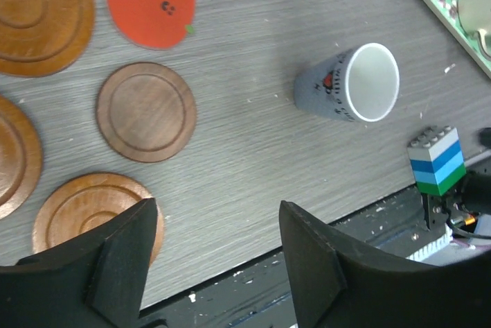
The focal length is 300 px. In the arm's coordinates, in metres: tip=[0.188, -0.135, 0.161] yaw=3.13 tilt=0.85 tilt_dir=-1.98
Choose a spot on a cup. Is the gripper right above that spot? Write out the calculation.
Cup: at (345, 90)
Going straight down, the gripper lands at: (154, 170)
Error right in the image ≈ 0.144 m
Error up in the image ≈ 0.072 m
Image right, in the arm's axes = (cos(yaw), sin(yaw)) = (cos(3.13), sin(3.13)) = (-1.000, 0.012)
Image up, in the arm's axes = (-sin(yaw), cos(yaw)) = (-0.012, -1.000)
Move = error right × image right + error up × image up = 0.144 × (-1.000, 0.012) + 0.072 × (-0.012, -1.000) = (-0.145, -0.070) m
New position = tip + move = (0.188, -0.135) + (-0.145, -0.070) = (0.043, -0.205) m
Distance to move = √((-0.145)² + (-0.070)²) = 0.161 m
Lined up (within 0.02 m)? 0.161 ≥ 0.02, so no
